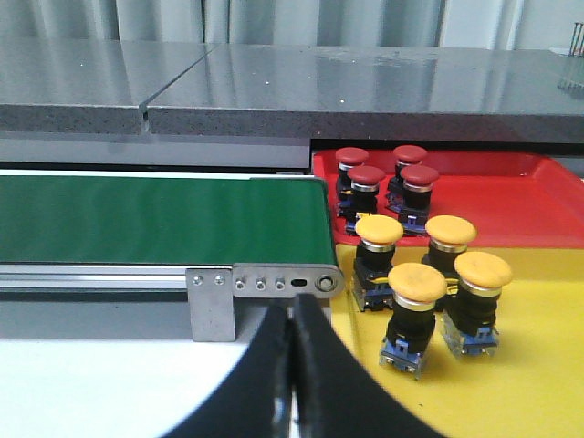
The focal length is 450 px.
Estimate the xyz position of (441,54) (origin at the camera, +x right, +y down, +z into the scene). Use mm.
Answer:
(341, -346, 1017)

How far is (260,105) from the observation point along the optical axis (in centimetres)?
60.9

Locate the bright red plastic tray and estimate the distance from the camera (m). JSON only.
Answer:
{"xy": [511, 196], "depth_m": 0.576}

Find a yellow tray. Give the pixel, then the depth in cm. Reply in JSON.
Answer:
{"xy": [529, 383], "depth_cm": 31.6}

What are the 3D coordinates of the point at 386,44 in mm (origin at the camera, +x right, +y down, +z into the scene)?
(256, -432, 1189)

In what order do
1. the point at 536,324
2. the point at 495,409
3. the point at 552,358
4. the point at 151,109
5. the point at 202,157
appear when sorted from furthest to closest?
the point at 202,157 > the point at 151,109 > the point at 536,324 > the point at 552,358 > the point at 495,409

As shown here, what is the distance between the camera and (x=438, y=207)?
21.56 inches

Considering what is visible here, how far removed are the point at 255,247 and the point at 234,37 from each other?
0.950m

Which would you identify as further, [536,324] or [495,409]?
[536,324]

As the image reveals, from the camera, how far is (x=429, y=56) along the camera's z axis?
100.0 centimetres

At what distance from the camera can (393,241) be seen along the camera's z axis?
0.351 m

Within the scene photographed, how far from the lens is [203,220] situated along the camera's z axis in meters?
0.380

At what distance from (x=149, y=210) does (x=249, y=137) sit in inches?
10.04

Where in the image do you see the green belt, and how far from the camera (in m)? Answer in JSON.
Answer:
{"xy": [160, 219], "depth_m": 0.379}

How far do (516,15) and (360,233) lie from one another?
101.9 centimetres

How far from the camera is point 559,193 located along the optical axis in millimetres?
560

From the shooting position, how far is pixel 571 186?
0.544m

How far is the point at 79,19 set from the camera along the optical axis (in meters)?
1.172

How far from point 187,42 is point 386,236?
3.157 feet

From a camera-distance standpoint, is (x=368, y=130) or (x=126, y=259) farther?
(x=368, y=130)
